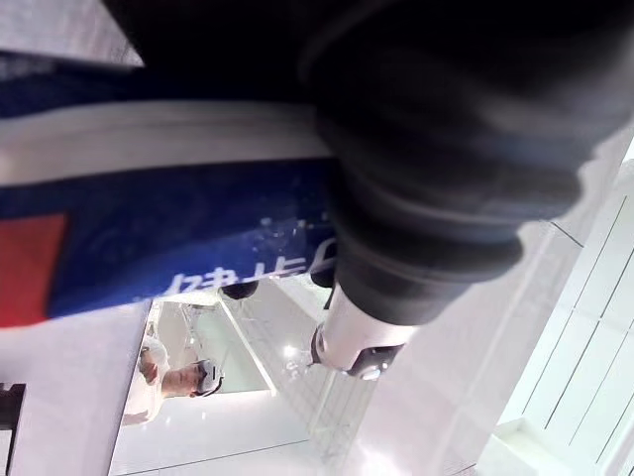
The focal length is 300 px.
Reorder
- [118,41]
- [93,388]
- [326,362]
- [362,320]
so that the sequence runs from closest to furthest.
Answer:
[362,320] < [326,362] < [118,41] < [93,388]

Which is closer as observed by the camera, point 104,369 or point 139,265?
point 139,265

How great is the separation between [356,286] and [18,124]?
8.0 cm

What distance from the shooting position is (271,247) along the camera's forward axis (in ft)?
0.273

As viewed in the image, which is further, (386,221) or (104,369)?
(104,369)

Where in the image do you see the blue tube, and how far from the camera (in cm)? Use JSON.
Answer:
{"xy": [149, 238], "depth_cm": 7.1}

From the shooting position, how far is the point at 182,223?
2.73 inches

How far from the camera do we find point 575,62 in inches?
1.68

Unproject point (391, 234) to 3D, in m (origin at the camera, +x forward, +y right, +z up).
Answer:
(0.068, 0.015, 0.003)

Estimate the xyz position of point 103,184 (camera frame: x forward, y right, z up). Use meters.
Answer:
(0.062, -0.046, 0.013)

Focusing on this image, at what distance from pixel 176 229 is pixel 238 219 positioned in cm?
1.4

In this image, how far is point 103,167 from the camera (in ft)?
0.202

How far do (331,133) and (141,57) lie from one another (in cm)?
4.7

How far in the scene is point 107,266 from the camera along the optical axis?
77 millimetres

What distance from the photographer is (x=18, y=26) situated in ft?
0.917

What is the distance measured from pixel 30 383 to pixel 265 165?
513 mm

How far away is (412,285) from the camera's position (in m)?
0.075

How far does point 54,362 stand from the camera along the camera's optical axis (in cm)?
39.1
